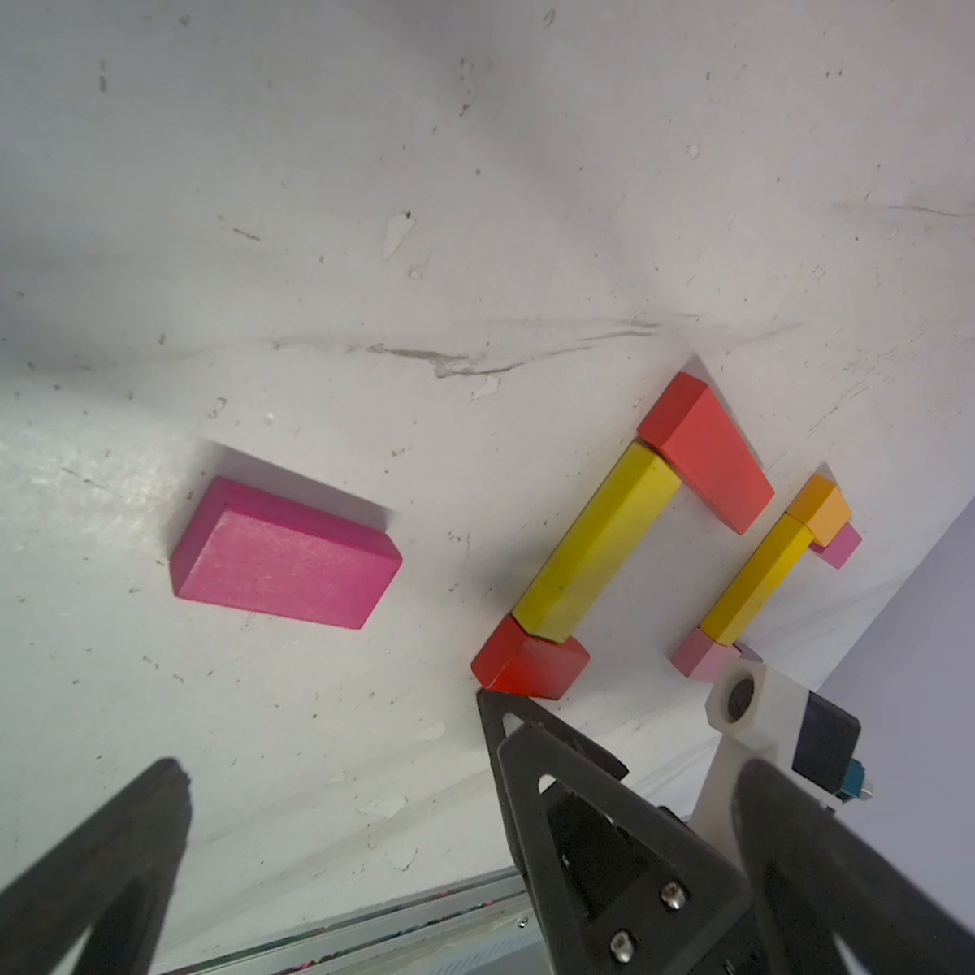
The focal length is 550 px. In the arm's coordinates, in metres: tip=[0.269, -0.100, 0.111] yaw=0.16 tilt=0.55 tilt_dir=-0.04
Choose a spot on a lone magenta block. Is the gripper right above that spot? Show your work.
Lone magenta block: pixel (283, 552)
Going straight down, the gripper lands at: (315, 527)
Gap right in the picture: about -0.011 m
Gap up in the picture: about -0.002 m
Picture right, in the arm's axes = (cos(yaw), sin(yaw)) = (cos(0.16), sin(0.16)) = (0.987, 0.159)
Picture up, in the arm's axes = (-sin(yaw), cos(yaw)) = (-0.159, 0.987)
Move = gap right * picture right + gap up * picture up = -0.011 * (0.987, 0.159) + (-0.002) * (-0.159, 0.987) = (-0.011, -0.004) m
Target = tip + move = (0.269, -0.100) + (-0.011, -0.004) = (0.258, -0.104) m
Distance to move = sqrt((-0.011)^2 + (-0.004)^2) = 0.012 m
Lined up (within 0.02 m)? 0.012 < 0.02, so yes
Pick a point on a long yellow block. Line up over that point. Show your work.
Long yellow block: pixel (599, 540)
Going straight down, the gripper lands at: (315, 527)
Gap right in the picture: about 0.114 m
Gap up in the picture: about -0.052 m
Picture right, in the arm's axes = (cos(yaw), sin(yaw)) = (cos(0.16), sin(0.16)) = (0.987, 0.159)
Picture up, in the arm's axes = (-sin(yaw), cos(yaw)) = (-0.159, 0.987)
Move = gap right * picture right + gap up * picture up = 0.114 * (0.987, 0.159) + (-0.052) * (-0.159, 0.987) = (0.121, -0.033) m
Target = tip + move = (0.269, -0.100) + (0.121, -0.033) = (0.390, -0.133) m
Distance to move = sqrt(0.121^2 + (-0.033)^2) = 0.125 m
Already lined up (within 0.02 m)? 0.125 >= 0.02, so no
